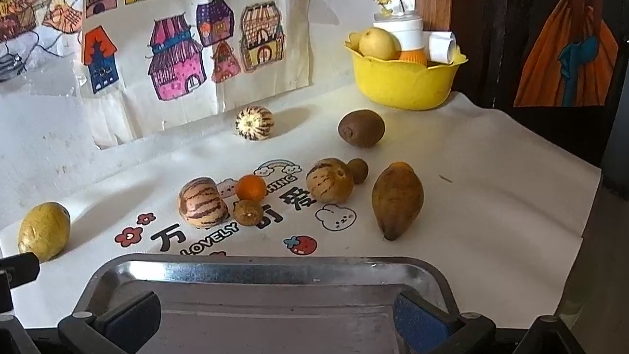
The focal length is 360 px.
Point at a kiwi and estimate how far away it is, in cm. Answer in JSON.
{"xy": [362, 128], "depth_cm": 45.2}
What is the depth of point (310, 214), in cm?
37.5
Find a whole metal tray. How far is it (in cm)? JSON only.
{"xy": [244, 324], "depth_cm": 27.3}
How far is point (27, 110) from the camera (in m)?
0.346
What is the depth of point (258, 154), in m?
0.478
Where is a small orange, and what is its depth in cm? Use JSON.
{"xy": [252, 187], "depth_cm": 38.2}
